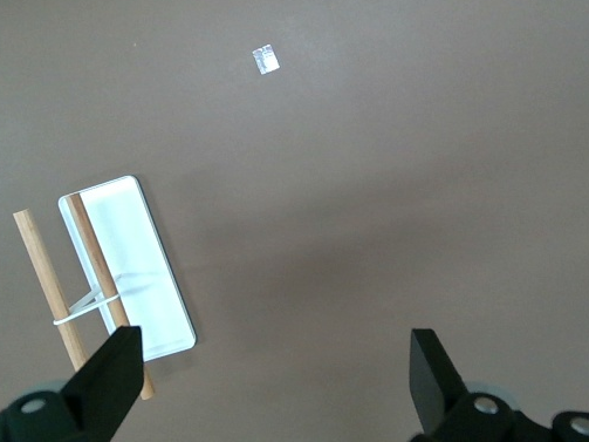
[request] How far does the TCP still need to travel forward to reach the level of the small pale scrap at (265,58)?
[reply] Roughly 40.6 centimeters
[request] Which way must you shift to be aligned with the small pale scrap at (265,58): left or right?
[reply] Left
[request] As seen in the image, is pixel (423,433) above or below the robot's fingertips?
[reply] Below
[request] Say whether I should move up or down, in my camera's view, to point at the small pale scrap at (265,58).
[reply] Up
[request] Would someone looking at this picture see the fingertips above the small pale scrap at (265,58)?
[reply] No
